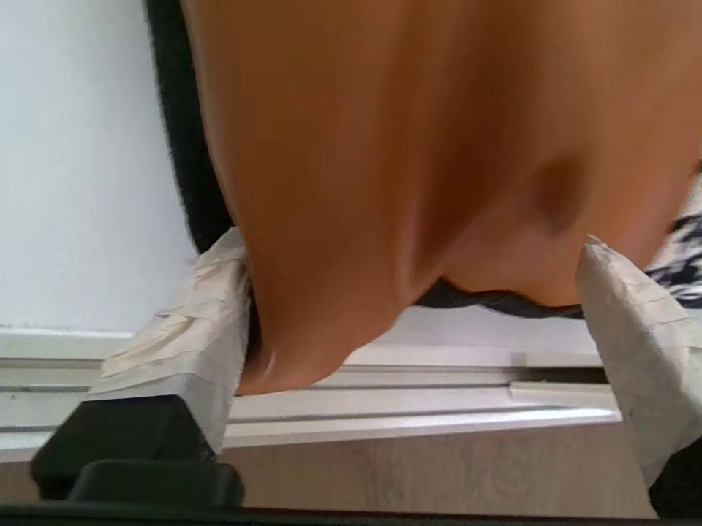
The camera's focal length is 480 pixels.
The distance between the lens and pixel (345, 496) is 71.9 centimetres.
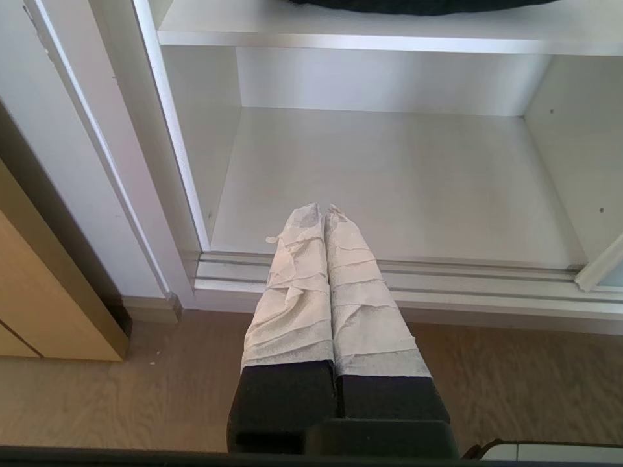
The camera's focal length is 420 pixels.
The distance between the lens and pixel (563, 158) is 98.4 centimetres.
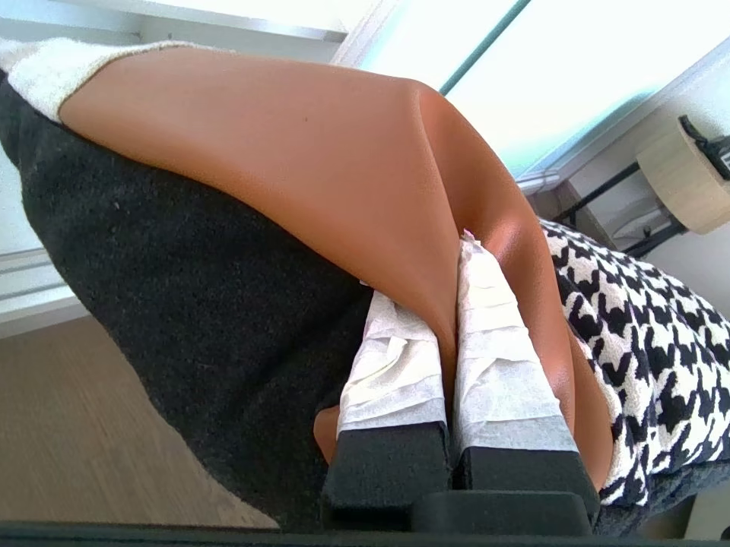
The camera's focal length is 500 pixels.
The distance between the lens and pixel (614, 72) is 132.1 centimetres.
